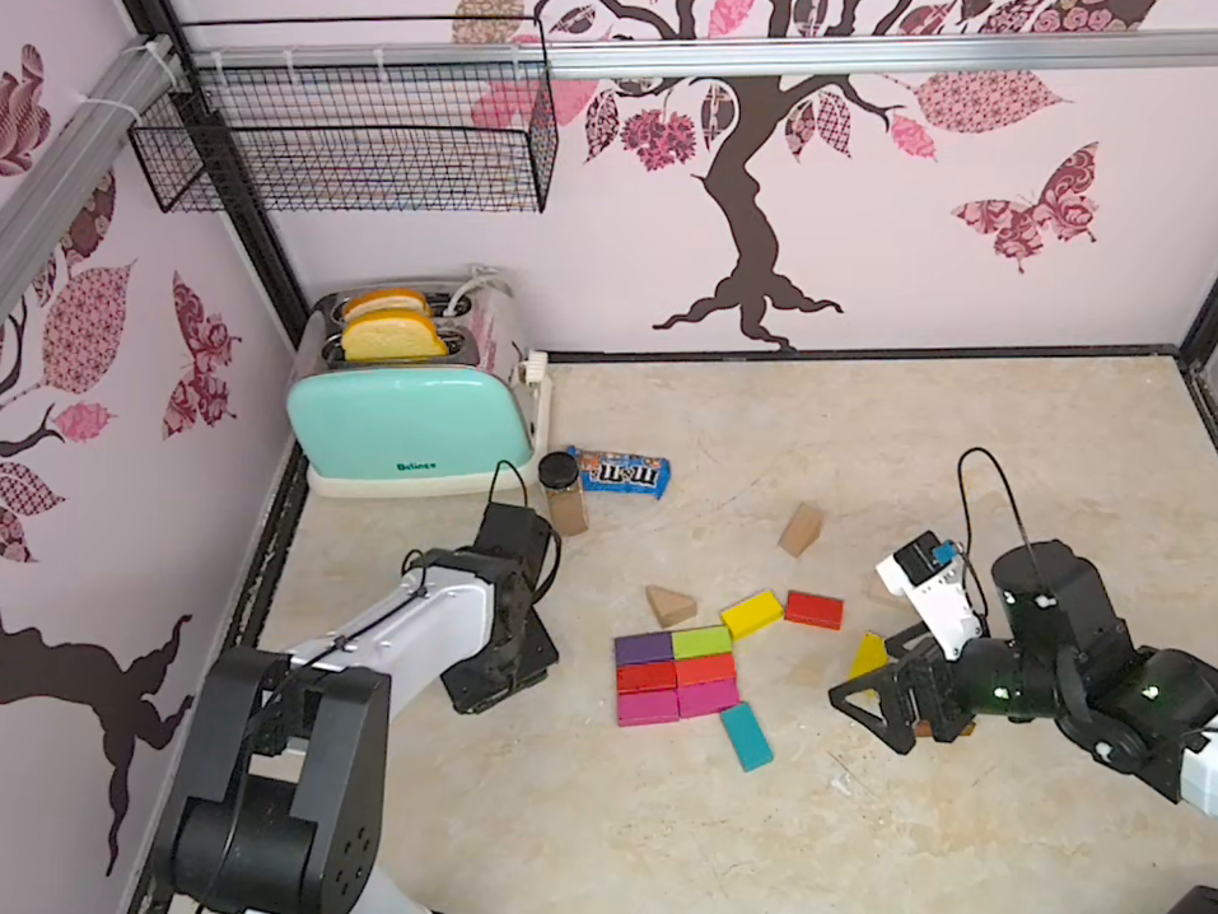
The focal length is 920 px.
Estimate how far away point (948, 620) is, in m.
0.70
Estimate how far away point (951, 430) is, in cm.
115.5
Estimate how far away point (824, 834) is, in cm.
84.7
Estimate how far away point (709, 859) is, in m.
0.83
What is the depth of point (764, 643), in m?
0.97
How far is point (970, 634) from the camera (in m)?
0.71
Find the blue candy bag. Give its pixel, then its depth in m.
(609, 471), 1.100 m
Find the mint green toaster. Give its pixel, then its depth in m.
(410, 382), 0.970 m
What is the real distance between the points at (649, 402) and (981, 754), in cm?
57.4
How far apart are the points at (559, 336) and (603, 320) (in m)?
0.07
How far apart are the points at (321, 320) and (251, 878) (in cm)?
73.2
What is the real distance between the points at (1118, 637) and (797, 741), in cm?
37.7
